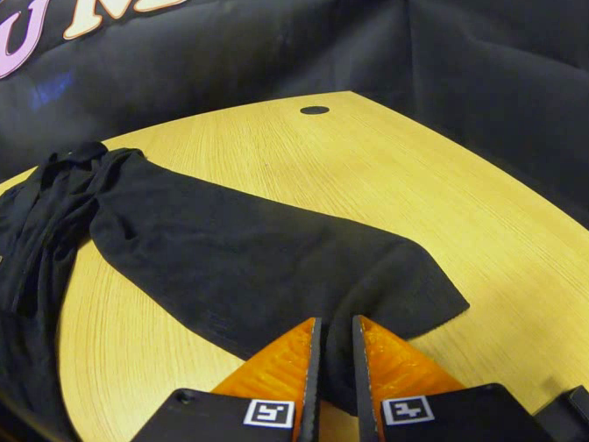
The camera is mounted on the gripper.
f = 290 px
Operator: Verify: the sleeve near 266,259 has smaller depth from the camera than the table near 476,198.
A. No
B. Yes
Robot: B
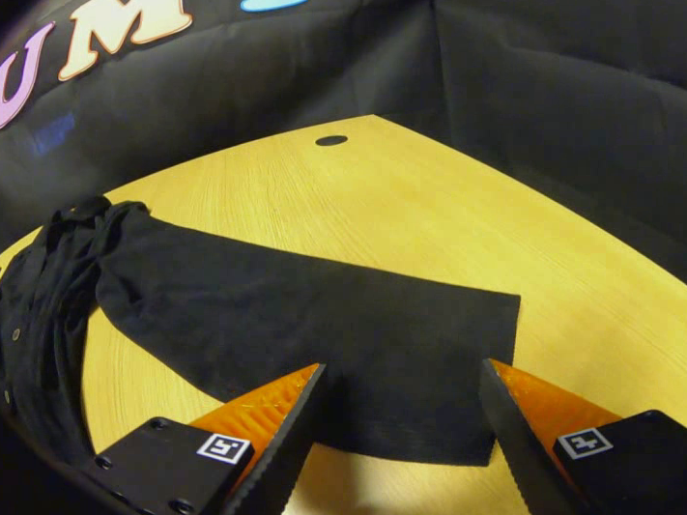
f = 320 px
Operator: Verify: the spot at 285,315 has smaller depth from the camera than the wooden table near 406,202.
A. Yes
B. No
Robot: A
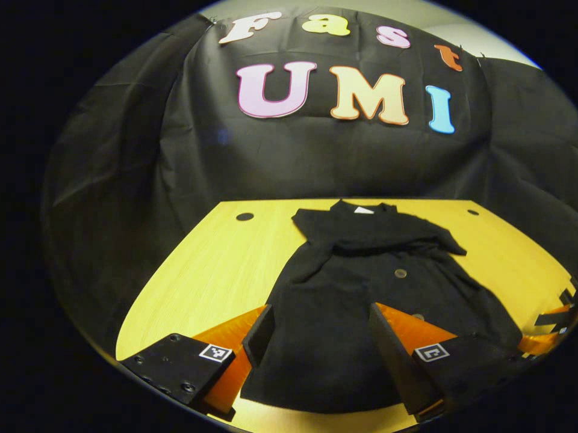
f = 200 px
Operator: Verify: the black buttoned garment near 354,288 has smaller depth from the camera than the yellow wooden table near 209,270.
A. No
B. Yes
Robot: B
